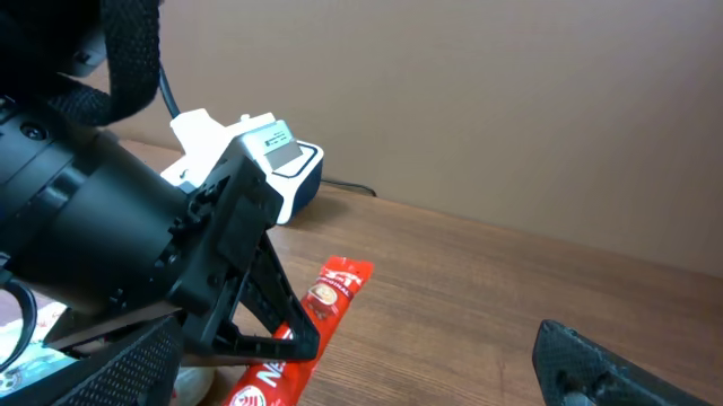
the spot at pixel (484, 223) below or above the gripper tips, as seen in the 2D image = above
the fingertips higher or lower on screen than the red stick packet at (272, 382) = higher
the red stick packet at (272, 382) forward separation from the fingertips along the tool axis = 1.9 inches
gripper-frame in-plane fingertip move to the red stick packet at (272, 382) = 1.6 inches left, 3.0 inches down
